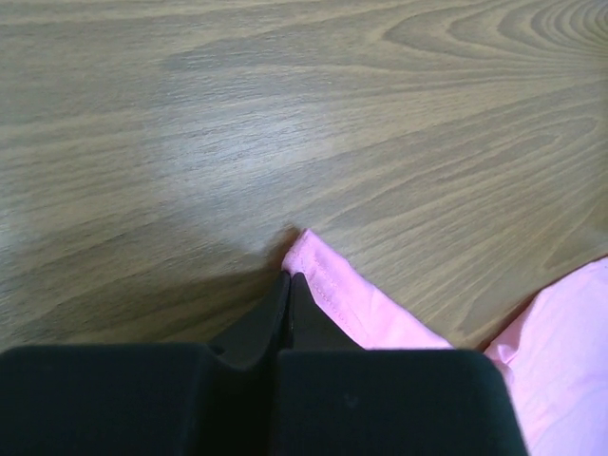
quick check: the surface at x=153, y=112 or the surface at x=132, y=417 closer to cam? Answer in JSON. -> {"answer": "surface at x=132, y=417"}
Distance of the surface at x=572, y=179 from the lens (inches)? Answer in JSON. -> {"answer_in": 11.4}
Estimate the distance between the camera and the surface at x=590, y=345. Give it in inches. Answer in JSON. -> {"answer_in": 14.4}
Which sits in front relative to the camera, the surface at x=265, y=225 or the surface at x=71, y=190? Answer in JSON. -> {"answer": "surface at x=71, y=190"}
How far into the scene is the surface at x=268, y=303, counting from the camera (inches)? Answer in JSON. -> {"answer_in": 4.2}
